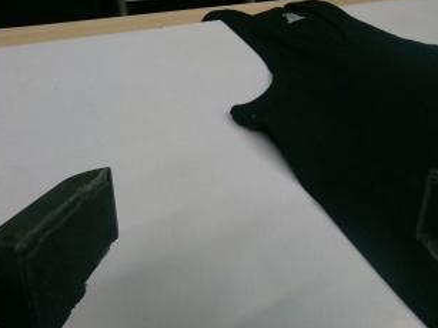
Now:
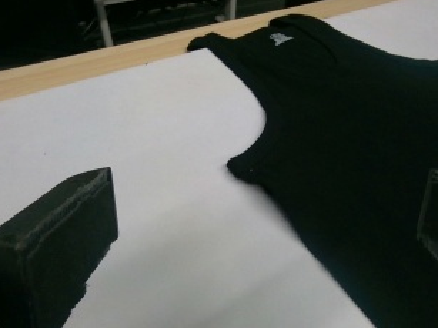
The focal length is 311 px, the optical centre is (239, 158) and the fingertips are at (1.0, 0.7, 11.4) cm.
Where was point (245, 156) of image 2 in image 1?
[249, 106]
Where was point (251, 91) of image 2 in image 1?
[260, 57]
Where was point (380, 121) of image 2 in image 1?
[385, 91]
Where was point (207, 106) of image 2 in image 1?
[216, 65]
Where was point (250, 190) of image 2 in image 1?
[252, 135]
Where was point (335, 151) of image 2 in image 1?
[339, 111]
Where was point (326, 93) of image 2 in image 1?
[333, 64]
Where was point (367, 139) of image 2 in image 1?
[371, 104]
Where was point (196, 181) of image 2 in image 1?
[199, 124]
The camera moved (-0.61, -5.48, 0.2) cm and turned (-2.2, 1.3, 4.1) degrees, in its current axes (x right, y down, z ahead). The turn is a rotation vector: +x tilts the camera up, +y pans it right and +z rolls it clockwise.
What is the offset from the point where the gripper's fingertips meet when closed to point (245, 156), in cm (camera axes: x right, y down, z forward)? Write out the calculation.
Match in image 1: (249, 106)
Lens distortion: small
Corrected for the turn = (249, 106) rotated by (2.2, -1.3, -4.1) degrees = (238, 93)
Parallax in y = 93 - 156 = -63 px
Pixels from centre = 93 - 158 = -65 px
Depth = (focal length * move down - pixels from centre * move ahead) / parallax = (311 * (-5.48) - (-65) * 0.2) / (-63) = (-1704.28 - (-13)) / (-63) = -1691.28 / (-63) = 26.8 cm
Right of the camera = (x - centre x) * depth / focal length = (245 - 239) * 26.8 / 311 = 0.5 cm
Down from the camera = (y - centre y) * depth / focal length = (156 - 158) * 26.8 / 311 = -0.2 cm
From the fingertips = (right, down, depth) - fingertips = (0.5, -0.2, 26.8) - (1.0, 0.7, 11.4) = (-0.5, -0.9, 15.4) cm
Would closing now pinch that exact spot? no
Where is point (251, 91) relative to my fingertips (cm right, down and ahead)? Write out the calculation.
Match in image 1: (260, 57)
Lens distortion: small
Corrected for the turn = (260, 57) rotated by (2.2, -1.3, -4.1) degrees = (245, 43)
Parallax in y = 43 - 91 = -48 px
Pixels from centre = 43 - 158 = -115 px
Depth = (focal length * move down - pixels from centre * move ahead) / parallax = (311 * (-5.48) - (-115) * 0.2) / (-48) = (-1704.28 - (-23)) / (-48) = -1681.28 / (-48) = 35.0 cm
Right of the camera = (x - centre x) * depth / focal length = (251 - 239) * 35.0 / 311 = 1.4 cm
Down from the camera = (y - centre y) * depth / focal length = (91 - 158) * 35.0 / 311 = -7.5 cm
From the fingertips = (right, down, depth) - fingertips = (1.4, -7.5, 35.0) - (1.0, 0.7, 11.4) = (0.4, -8.2, 23.6) cm
Would closing now pinch that exact spot? no
